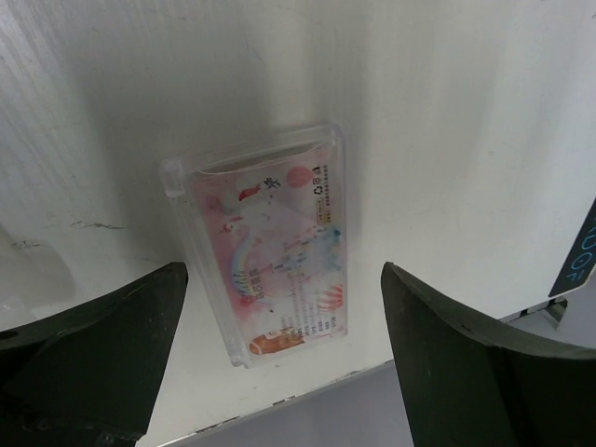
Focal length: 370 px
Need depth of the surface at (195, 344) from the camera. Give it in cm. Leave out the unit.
18.3
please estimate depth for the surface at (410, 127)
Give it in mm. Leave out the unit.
146
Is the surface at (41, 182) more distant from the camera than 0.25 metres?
no
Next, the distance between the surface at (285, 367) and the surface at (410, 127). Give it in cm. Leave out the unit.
15.4
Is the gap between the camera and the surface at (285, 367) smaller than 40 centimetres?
yes
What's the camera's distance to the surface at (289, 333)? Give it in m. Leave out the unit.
0.194
